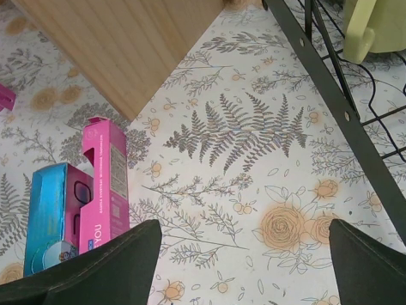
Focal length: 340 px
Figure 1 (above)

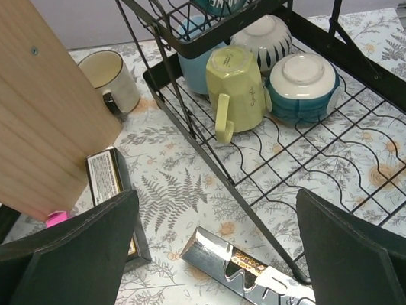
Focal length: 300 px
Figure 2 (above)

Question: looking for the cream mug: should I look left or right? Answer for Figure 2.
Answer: left

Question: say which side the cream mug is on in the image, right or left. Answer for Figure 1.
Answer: right

